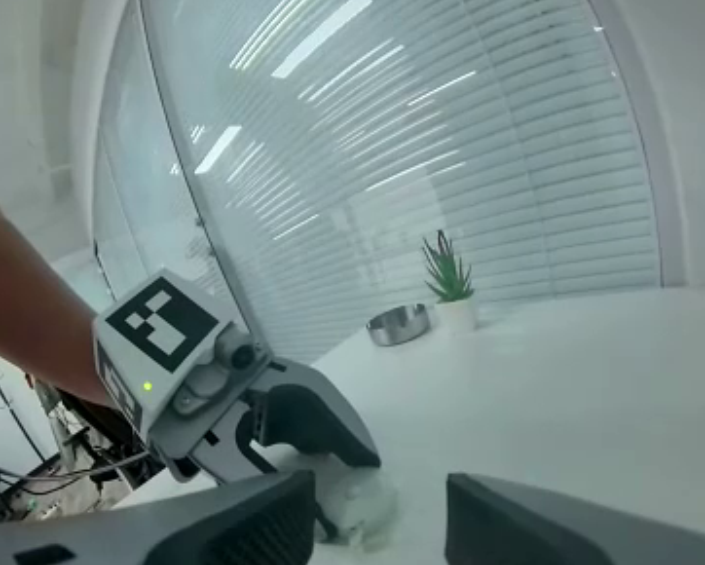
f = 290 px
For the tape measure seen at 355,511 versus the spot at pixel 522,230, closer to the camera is the tape measure seen at 355,511.
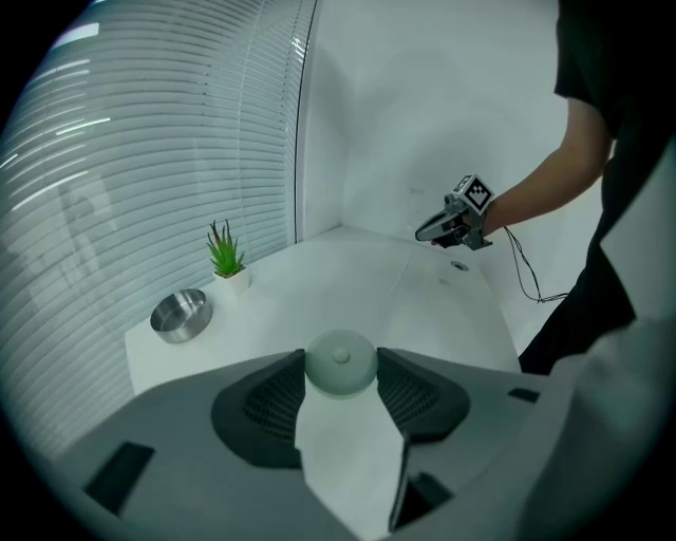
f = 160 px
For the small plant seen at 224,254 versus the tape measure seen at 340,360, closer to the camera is the tape measure.
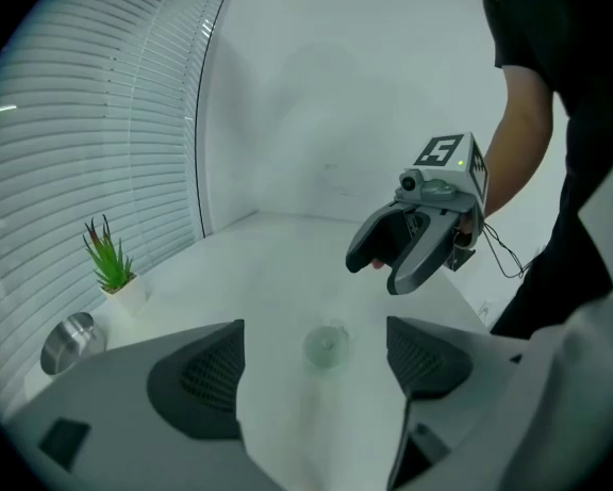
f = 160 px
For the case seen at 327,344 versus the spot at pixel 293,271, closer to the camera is the case seen at 327,344.
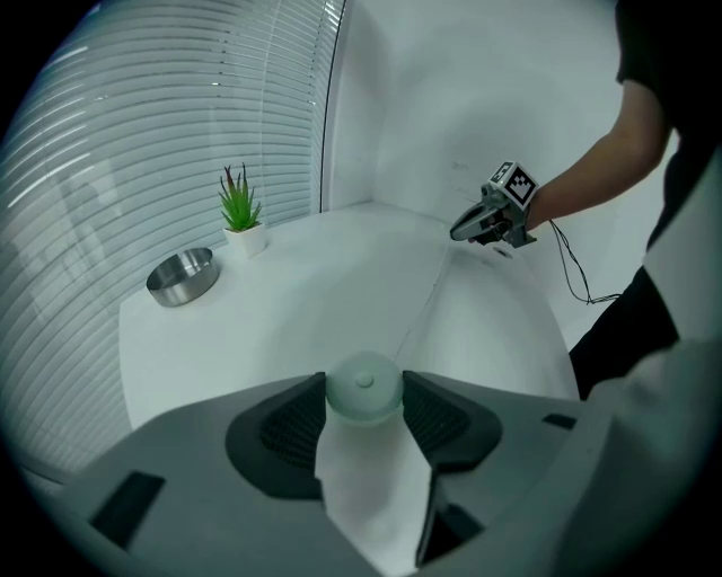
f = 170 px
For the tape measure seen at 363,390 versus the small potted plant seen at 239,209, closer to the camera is the tape measure.
